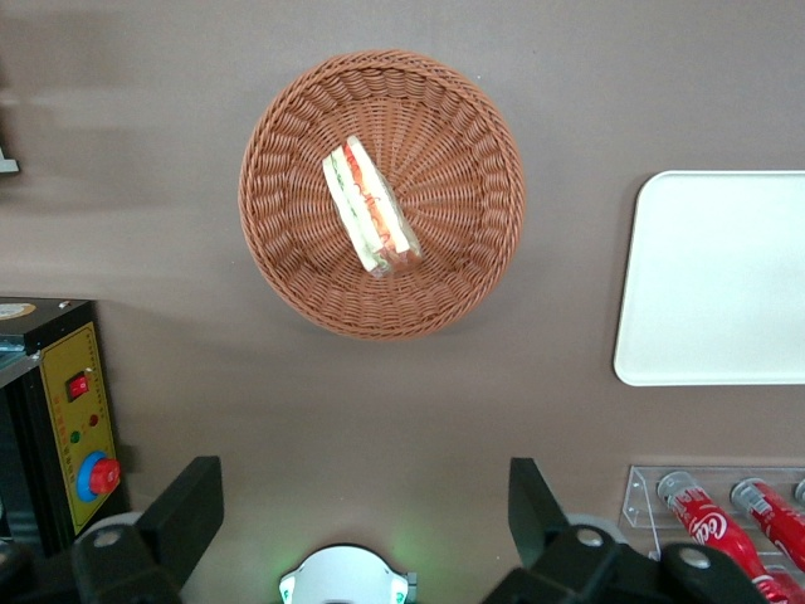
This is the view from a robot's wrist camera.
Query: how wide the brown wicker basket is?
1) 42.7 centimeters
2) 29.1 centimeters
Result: 2) 29.1 centimeters
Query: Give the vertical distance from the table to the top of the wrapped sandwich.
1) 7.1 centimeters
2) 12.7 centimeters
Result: 2) 12.7 centimeters
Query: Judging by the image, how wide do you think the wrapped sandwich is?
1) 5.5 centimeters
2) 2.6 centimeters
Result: 1) 5.5 centimeters
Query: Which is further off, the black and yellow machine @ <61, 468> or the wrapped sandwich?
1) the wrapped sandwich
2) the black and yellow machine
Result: 2) the black and yellow machine
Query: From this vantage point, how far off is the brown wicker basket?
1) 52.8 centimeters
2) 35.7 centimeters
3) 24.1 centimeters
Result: 1) 52.8 centimeters
